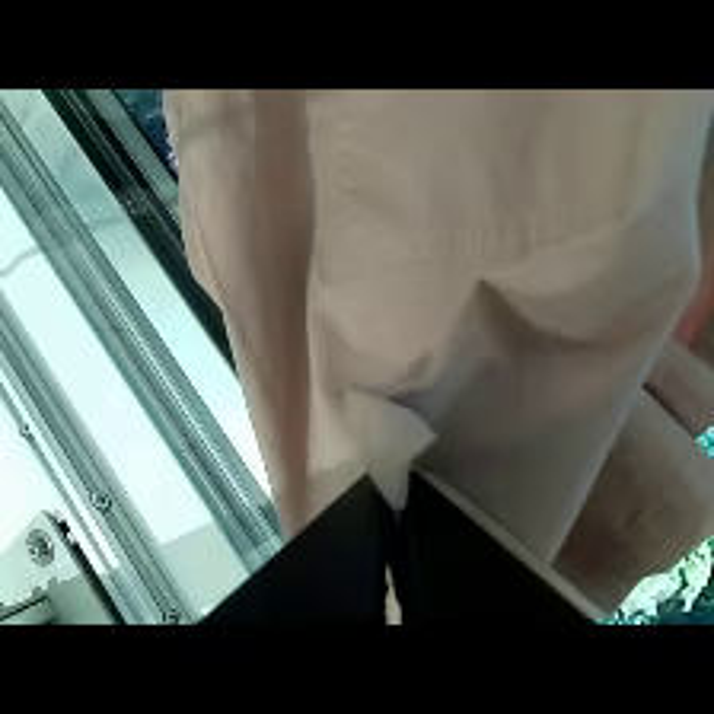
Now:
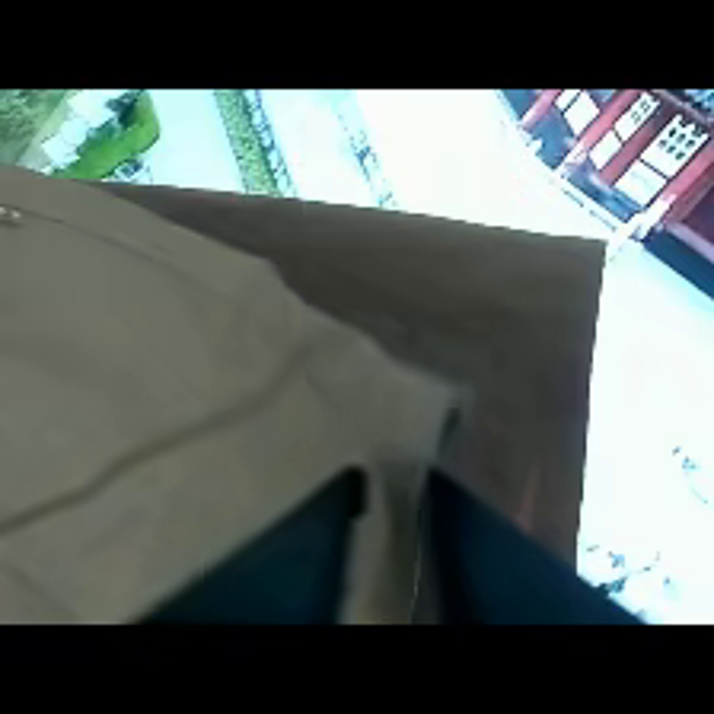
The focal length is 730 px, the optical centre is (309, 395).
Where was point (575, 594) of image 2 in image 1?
on the gripper
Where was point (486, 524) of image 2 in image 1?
on the gripper
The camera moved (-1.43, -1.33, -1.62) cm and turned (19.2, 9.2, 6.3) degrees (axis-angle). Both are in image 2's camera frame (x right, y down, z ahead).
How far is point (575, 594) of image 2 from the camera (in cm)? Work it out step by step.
Match in image 1: it moves with the camera, so can't triangulate
Estimated depth ≈ 10.6 cm
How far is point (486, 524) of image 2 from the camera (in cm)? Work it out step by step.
Match in image 1: it moves with the camera, so can't triangulate
Estimated depth ≈ 13.1 cm
